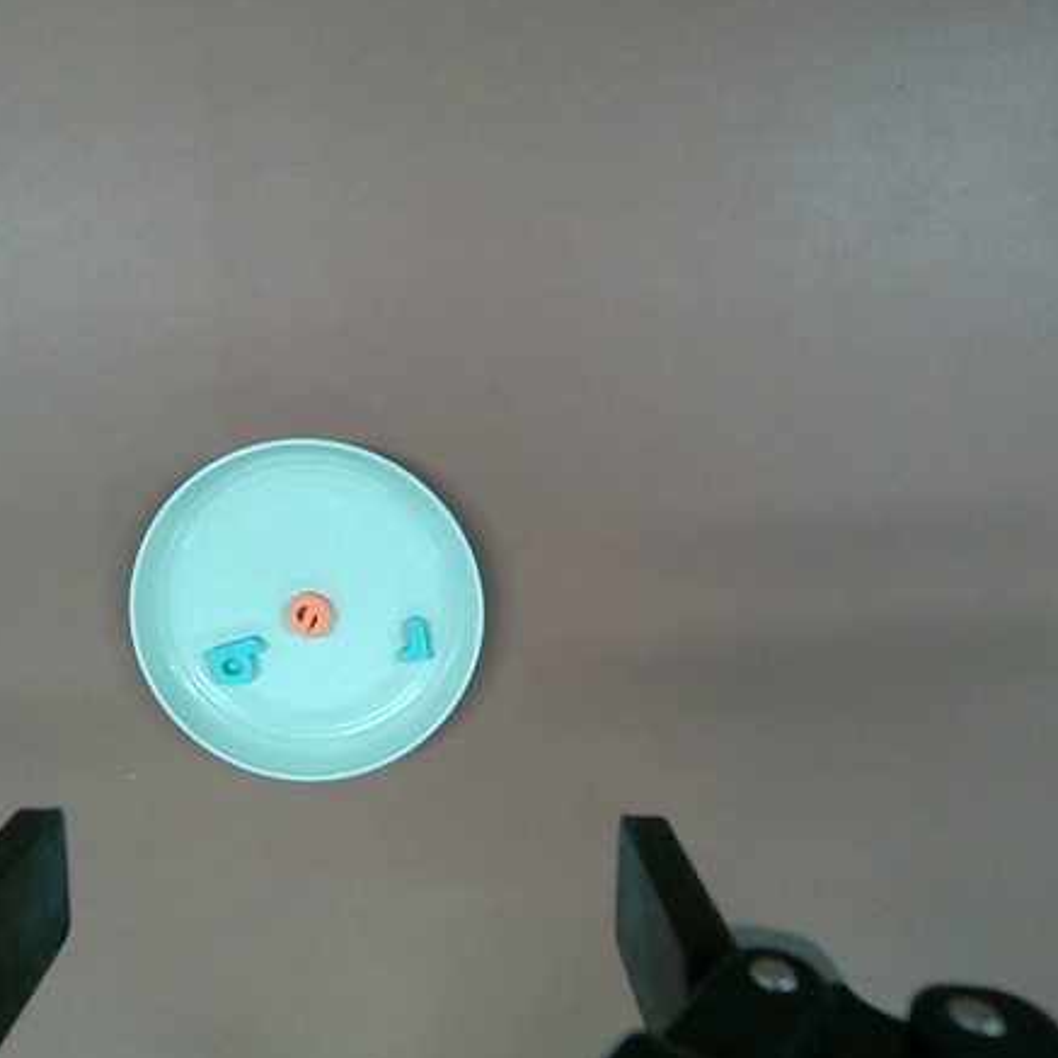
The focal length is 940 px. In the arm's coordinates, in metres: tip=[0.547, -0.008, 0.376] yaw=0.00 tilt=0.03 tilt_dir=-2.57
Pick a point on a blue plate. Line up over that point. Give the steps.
Blue plate: at (301, 686)
Spot straight below the gripper: (406, 513)
Error right in the picture ≈ -0.064 m
Error up in the picture ≈ -0.103 m
Picture right, in the arm's axes = (cos(yaw), sin(yaw)) = (cos(0.00), sin(0.00)) = (1.000, 0.000)
Picture up, in the arm's axes = (-sin(yaw), cos(yaw)) = (0.000, 1.000)
Move = error right × picture right + error up × picture up = -0.064 × (1.000, 0.000) + (-0.103) × (0.000, 1.000) = (-0.064, -0.103) m
Goal = tip + move = (0.547, -0.008) + (-0.064, -0.103) = (0.483, -0.111) m
Length of the move = √((-0.064)² + (-0.103)²) = 0.121 m
Already lined up (within 0.02 m)? 0.121 ≥ 0.02, so no
